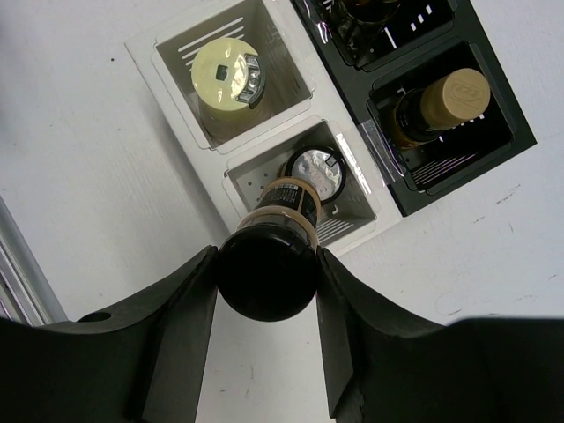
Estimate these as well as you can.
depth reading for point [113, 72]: 0.340 metres
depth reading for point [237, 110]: 0.220 metres
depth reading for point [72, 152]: 0.341 metres
